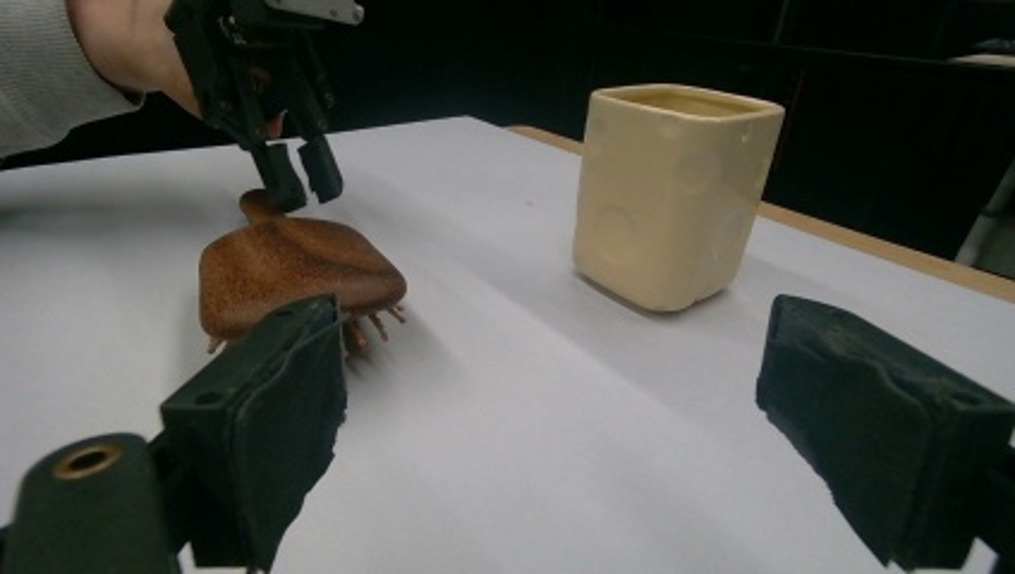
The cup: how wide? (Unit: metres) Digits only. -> 0.096
